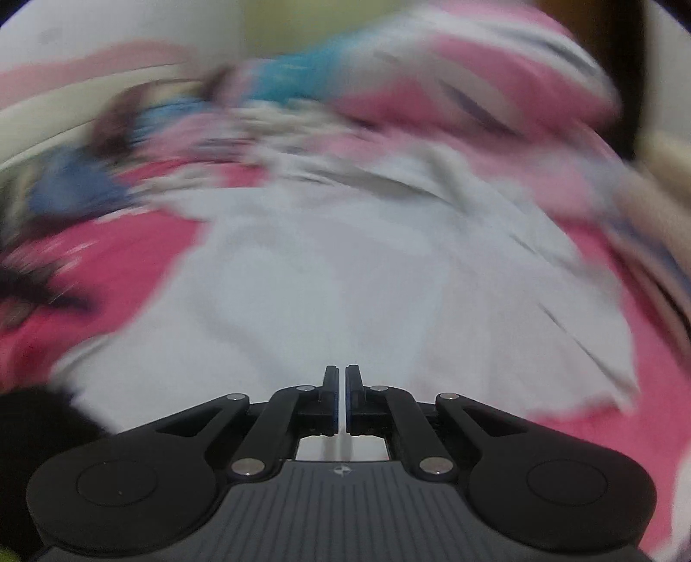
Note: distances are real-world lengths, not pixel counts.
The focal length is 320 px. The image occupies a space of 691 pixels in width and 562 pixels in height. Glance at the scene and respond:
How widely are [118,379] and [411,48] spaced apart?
0.77 meters

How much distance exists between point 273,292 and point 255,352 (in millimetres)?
81

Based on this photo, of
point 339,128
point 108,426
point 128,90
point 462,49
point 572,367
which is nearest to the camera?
point 108,426

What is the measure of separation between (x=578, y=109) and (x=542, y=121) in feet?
0.34

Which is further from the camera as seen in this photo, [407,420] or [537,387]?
[537,387]

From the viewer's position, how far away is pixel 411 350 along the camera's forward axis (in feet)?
0.83

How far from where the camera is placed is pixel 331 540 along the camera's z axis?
37 mm

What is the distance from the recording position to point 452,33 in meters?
0.49

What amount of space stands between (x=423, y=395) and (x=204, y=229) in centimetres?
38.4

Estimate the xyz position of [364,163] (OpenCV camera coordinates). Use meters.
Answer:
(0.038, -0.243, 0.561)

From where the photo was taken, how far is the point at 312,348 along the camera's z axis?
0.26m

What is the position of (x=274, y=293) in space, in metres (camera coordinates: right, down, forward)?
(-0.068, -0.002, 0.316)

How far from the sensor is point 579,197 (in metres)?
0.47

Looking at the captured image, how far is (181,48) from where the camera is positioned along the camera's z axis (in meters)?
1.18

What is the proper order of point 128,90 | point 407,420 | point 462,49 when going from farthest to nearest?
point 128,90 → point 462,49 → point 407,420

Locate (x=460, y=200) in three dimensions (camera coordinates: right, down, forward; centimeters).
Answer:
(17.9, -14.6, 46.0)

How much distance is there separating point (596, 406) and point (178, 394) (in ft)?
1.09

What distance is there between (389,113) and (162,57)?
1318mm

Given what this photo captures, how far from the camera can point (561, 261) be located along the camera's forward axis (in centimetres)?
35.6

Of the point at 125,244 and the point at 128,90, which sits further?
the point at 128,90

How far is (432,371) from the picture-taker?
0.24 meters

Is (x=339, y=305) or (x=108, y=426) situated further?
(x=339, y=305)

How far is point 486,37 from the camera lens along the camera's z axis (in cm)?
45.4
